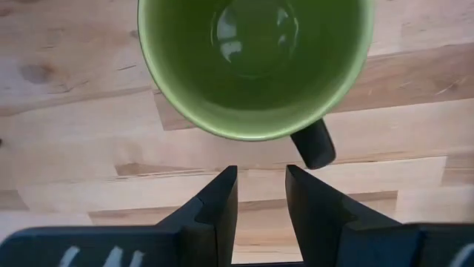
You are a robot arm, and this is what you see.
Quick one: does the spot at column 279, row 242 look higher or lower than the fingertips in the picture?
Lower.
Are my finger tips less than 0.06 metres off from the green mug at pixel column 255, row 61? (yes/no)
No.
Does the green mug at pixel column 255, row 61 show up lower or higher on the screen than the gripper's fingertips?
Higher.
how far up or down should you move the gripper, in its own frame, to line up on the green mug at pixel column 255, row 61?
0.042 metres up.
